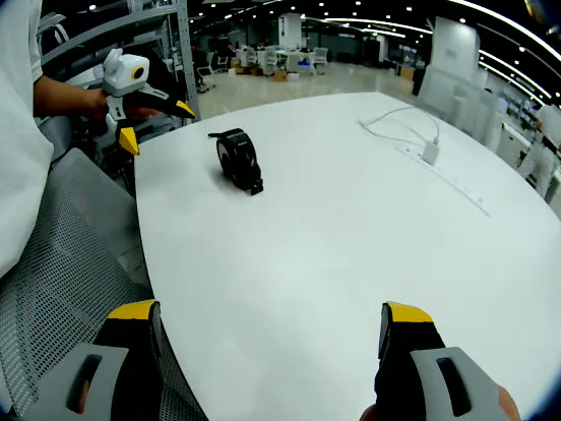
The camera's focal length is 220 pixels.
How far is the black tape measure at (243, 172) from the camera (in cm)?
34.9
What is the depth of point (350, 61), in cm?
433.9
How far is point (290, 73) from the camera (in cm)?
352.5
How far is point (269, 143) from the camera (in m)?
0.460
